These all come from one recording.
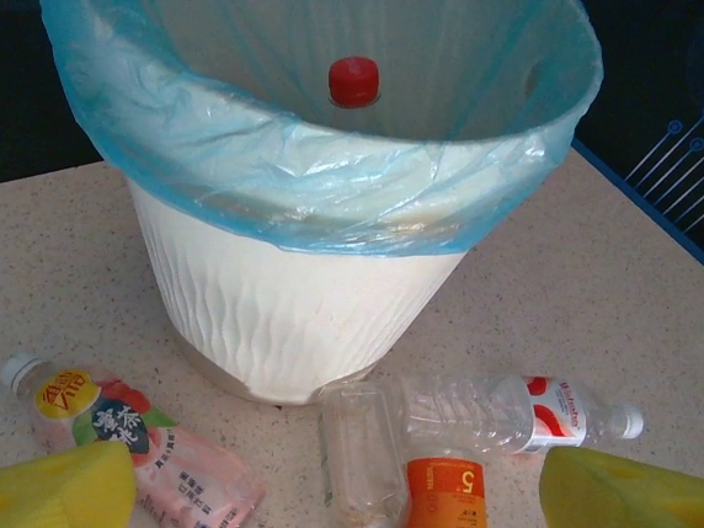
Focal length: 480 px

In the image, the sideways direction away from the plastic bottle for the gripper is right.
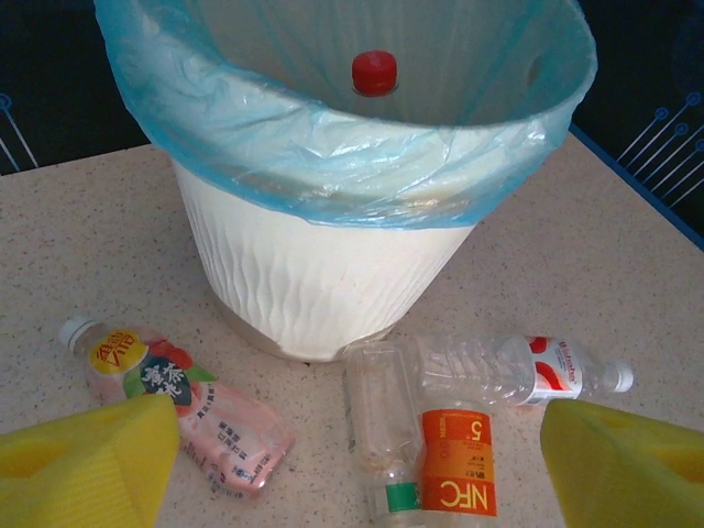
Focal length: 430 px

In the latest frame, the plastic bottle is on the left.
